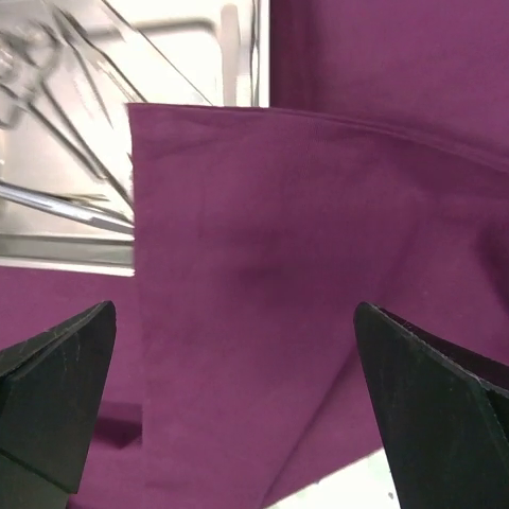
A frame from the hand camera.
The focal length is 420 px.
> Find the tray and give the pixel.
x=18, y=252
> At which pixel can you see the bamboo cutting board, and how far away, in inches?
bamboo cutting board not visible
